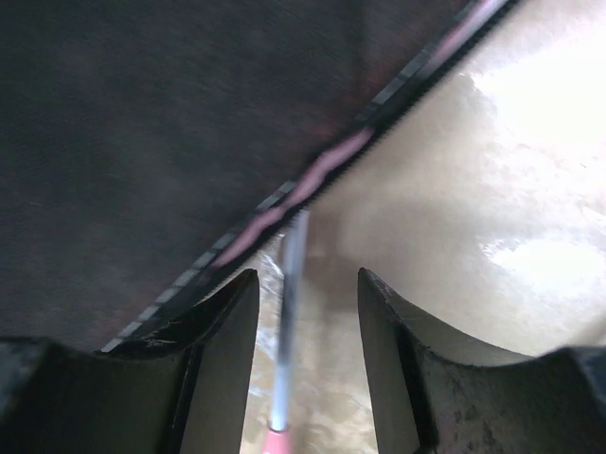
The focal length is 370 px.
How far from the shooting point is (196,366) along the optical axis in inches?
2.66

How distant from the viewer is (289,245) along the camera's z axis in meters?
0.155

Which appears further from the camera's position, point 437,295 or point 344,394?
point 344,394

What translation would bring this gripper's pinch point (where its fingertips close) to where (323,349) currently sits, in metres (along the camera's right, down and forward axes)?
(0.007, 0.036, 0.022)

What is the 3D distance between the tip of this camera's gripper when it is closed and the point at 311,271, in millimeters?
12

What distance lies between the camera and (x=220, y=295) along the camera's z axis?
11.2 centimetres

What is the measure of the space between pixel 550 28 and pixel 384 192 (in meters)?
0.072

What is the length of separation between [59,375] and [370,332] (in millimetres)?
90

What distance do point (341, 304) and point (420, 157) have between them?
0.228 feet

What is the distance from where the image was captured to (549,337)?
0.462 ft

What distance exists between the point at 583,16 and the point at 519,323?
10.5 cm

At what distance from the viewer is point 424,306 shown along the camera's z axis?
15.1cm

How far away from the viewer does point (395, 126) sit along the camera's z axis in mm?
134

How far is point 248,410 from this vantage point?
0.641 ft

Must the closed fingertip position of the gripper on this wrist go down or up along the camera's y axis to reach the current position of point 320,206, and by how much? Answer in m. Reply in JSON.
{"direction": "up", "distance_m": 0.028}

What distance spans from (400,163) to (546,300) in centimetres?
7.5

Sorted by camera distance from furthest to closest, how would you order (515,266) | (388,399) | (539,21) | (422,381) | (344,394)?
(344,394) > (515,266) > (539,21) > (388,399) > (422,381)

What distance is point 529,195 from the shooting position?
0.421ft

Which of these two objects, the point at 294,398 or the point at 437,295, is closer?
the point at 437,295

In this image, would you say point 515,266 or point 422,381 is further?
point 515,266

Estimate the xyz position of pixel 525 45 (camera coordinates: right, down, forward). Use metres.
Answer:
(0.068, -0.059, 0.116)

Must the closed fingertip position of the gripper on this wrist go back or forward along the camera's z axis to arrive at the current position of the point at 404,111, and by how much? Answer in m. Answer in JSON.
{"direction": "back", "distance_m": 0.018}

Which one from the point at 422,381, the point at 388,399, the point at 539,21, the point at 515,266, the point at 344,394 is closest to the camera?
the point at 422,381

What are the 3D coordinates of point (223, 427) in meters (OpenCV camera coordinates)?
(-0.021, 0.047, 0.089)

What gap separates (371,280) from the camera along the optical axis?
0.412 feet

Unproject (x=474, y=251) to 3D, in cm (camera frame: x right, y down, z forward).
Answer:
(6.2, 0.7, 13.9)

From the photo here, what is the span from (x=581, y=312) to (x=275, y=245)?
121 mm
